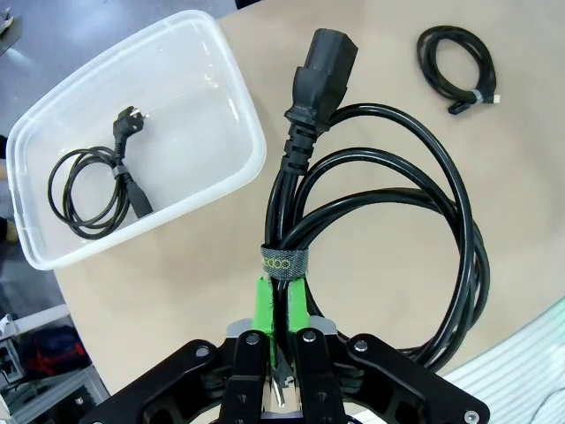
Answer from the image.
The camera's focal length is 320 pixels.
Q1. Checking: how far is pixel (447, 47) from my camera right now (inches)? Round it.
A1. 15 inches.

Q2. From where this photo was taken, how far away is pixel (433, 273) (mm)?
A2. 380 millimeters.

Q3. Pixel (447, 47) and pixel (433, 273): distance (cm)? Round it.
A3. 32 centimeters.

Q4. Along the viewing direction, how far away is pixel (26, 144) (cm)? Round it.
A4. 34 centimeters.

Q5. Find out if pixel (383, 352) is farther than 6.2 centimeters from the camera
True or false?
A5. True.

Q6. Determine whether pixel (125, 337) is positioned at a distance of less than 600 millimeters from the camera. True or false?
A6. True.

